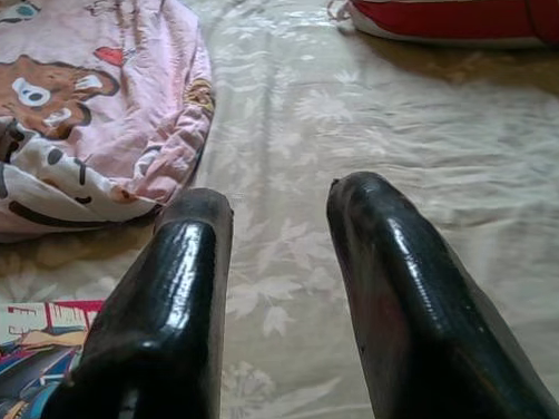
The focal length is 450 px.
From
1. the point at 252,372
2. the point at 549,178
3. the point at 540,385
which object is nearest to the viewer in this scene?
the point at 540,385

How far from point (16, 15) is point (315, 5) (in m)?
0.58

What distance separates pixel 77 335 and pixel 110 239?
0.12 metres

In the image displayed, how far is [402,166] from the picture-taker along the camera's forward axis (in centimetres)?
57.3

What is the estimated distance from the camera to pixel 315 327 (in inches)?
15.69

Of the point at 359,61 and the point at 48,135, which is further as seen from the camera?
the point at 359,61

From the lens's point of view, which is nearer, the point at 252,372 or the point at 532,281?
the point at 252,372

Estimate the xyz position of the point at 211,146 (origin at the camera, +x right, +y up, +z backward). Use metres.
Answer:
(-0.088, 0.081, -0.580)

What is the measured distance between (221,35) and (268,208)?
471mm

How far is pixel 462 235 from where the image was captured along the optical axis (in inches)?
19.03

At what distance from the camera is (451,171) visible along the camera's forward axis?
0.57 m

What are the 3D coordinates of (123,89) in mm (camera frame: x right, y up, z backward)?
(-226, 173, -654)

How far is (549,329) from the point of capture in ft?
1.31

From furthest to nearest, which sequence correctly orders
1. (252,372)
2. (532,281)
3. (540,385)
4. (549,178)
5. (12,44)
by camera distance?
(12,44), (549,178), (532,281), (252,372), (540,385)

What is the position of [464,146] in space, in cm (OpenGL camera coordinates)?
(24.9, 8.5, -60.7)

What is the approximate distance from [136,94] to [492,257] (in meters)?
0.50

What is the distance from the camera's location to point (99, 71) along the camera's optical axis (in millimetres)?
689

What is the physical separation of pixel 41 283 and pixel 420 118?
0.53 meters

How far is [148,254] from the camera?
68 millimetres

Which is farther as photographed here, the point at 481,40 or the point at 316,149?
the point at 481,40

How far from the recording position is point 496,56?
79.8 cm

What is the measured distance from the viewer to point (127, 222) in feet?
1.56

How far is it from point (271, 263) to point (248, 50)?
0.48 metres
